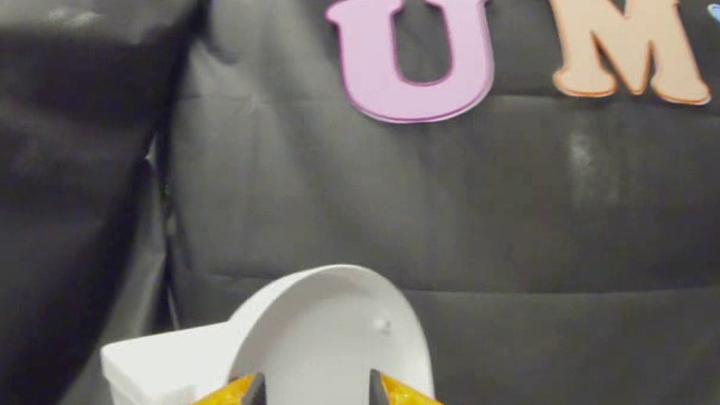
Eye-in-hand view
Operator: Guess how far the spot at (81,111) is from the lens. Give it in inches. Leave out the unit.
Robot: 18.2
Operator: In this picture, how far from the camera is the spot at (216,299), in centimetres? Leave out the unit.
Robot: 69.4
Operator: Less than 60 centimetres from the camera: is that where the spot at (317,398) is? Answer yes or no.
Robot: Yes.
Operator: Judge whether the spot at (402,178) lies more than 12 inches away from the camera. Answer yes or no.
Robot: Yes.
